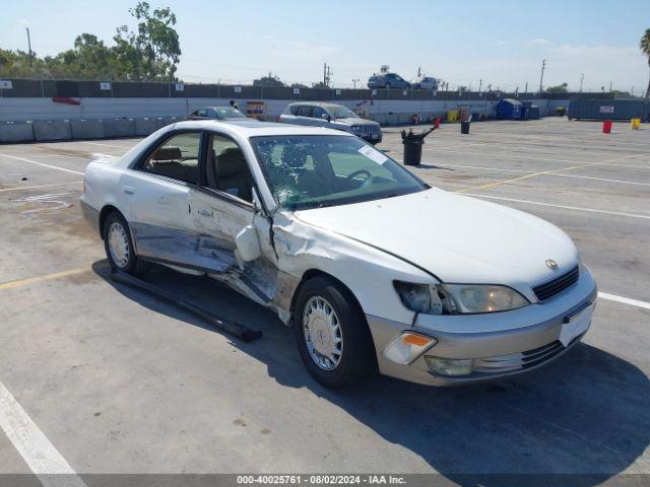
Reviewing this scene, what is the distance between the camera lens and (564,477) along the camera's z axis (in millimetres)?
2701

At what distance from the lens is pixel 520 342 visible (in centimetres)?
293

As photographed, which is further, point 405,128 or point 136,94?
point 405,128

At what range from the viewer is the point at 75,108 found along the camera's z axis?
26594mm

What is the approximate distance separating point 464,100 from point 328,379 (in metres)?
52.9

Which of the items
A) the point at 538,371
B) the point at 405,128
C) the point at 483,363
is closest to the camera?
the point at 483,363

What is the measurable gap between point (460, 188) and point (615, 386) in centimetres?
842

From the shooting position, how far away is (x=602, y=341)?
165 inches

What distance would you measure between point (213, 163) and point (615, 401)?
338 centimetres

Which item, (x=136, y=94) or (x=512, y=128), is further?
(x=512, y=128)

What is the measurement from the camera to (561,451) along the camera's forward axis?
289cm

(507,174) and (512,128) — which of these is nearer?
(507,174)

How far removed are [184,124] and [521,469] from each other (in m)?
3.88

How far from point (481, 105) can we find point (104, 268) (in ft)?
173

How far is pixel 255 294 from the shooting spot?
13.1 ft

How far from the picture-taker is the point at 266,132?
4.41 meters

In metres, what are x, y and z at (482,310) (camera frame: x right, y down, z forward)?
(0.86, 0.37, 2.95)

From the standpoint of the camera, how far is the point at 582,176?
46.4ft

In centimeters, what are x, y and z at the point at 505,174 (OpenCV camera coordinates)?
(480, -185, 1434)

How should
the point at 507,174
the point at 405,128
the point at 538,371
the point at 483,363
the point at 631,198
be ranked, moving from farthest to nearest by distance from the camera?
1. the point at 405,128
2. the point at 507,174
3. the point at 631,198
4. the point at 538,371
5. the point at 483,363

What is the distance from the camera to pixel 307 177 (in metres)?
4.10

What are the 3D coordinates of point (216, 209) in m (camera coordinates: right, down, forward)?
(-0.85, -0.27, 4.24)

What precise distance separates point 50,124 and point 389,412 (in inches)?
956
